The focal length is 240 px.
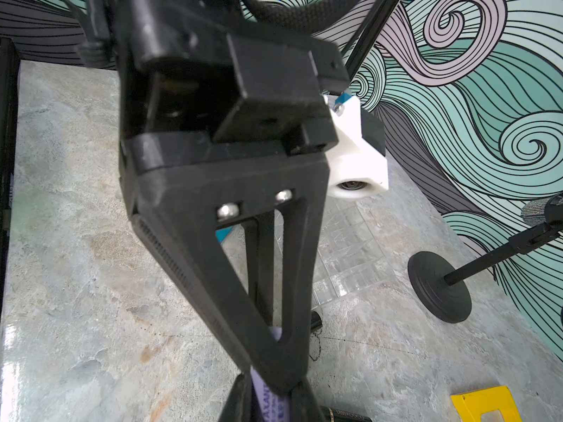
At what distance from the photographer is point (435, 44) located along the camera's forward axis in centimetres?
53.4

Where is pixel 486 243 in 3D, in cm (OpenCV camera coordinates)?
(42.7, 6.4, 52.3)

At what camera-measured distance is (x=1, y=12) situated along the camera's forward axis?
287 millimetres

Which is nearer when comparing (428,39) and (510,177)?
(510,177)

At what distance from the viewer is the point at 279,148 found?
0.263 ft

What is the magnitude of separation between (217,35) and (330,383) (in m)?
0.31

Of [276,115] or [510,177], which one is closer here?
[276,115]

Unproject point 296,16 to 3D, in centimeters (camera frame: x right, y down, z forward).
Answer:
(0.4, -5.5, 7.1)

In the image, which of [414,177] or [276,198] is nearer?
[276,198]

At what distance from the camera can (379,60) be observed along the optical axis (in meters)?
0.64

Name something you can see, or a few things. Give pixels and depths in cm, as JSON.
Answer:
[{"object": "organizer", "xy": [352, 255], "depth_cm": 36.0}]

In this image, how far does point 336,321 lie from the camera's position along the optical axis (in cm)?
30.2

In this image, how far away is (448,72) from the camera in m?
0.53

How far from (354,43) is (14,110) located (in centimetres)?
69.0

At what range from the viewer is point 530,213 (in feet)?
1.53

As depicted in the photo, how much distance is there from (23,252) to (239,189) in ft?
0.88

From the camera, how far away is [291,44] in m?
0.07

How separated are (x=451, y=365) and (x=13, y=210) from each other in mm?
553
